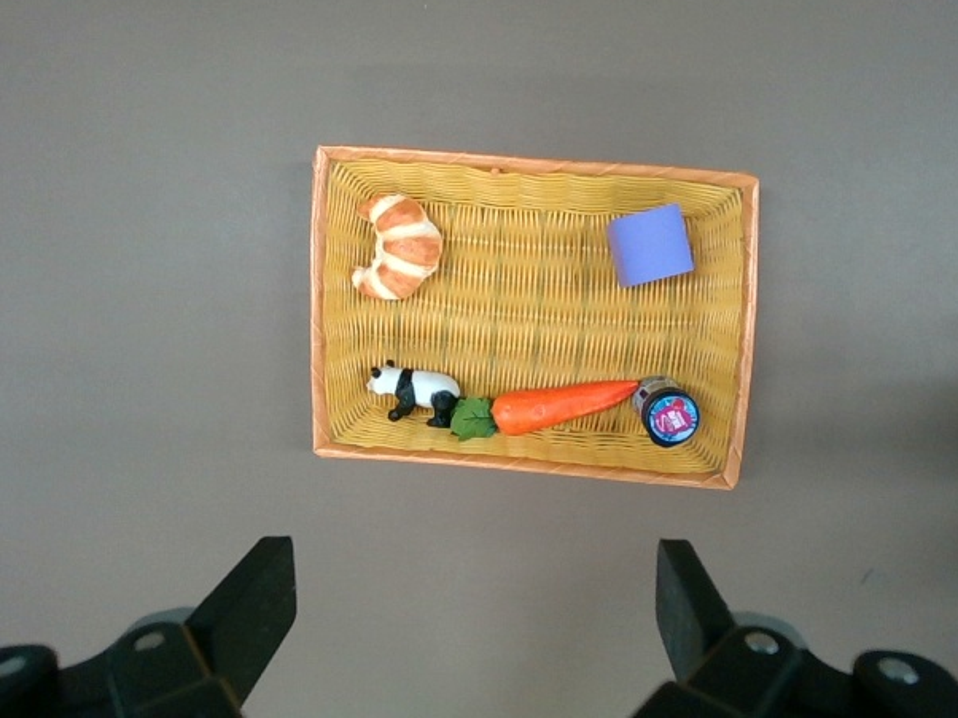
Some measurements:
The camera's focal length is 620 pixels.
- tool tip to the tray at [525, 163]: 43.5 centimetres
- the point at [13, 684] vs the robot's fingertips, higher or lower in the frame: lower
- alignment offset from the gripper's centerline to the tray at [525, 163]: 2.0 centimetres right / 18.6 centimetres up
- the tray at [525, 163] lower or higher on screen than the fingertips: higher
